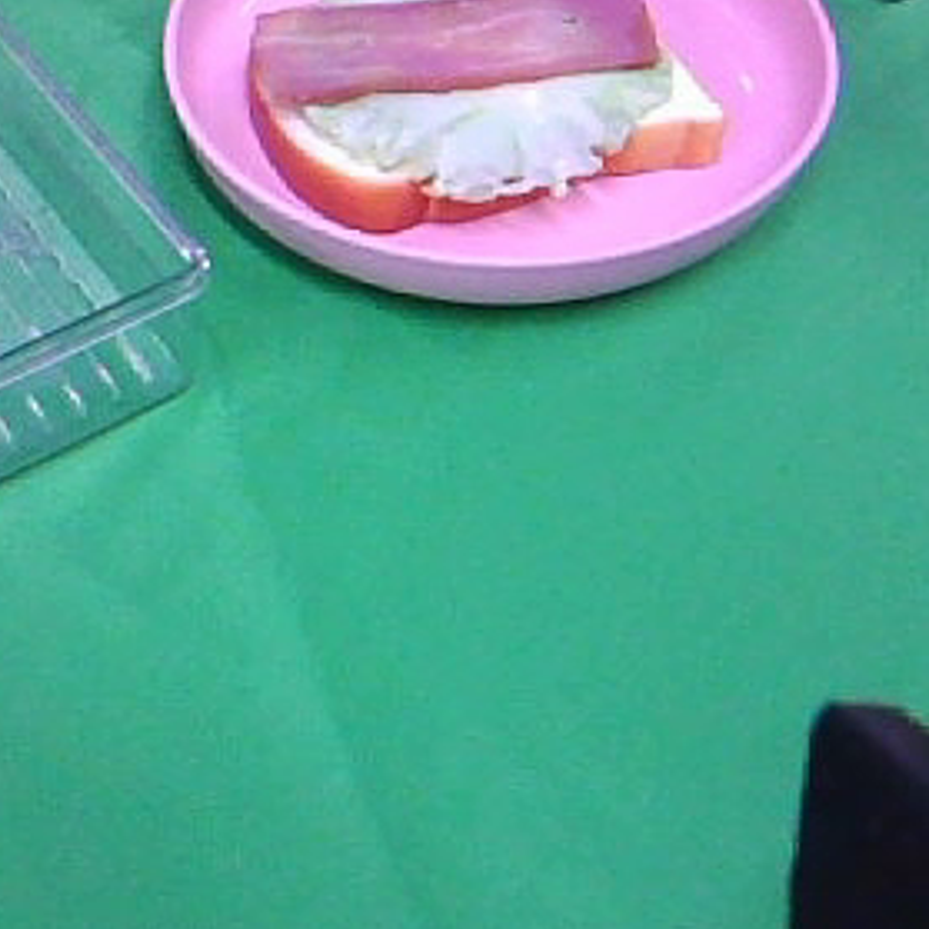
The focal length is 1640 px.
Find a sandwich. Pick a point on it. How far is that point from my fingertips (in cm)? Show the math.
Where the fingertips would meet: at (288, 828), depth ≈ 12.1 cm
Sandwich: at (477, 78), depth ≈ 50.9 cm
Ahead = object depth - fingertip depth = 50.9 - 12.1 = 38.8 cm
Right of the fingertips ≈ 5.8 cm
Down from the fingertips ≈ -13.0 cm
Total distance = √(ahead² + right² + down²) = √(38.8² + 5.8² + (-13.0)²) = 41.3 cm
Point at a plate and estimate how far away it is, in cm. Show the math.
Pixel: (737, 4)
Edges: (168, 73), (837, 73)
Apparent size = 837 - 168 = 669 px
Actual size ≈ 20.7 cm
Depth = focal length × actual size / apparent size = 1640 × 20.7 / 669 = 50.7 cm
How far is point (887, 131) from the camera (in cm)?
53.4
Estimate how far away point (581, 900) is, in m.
0.369
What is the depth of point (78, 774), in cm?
39.0
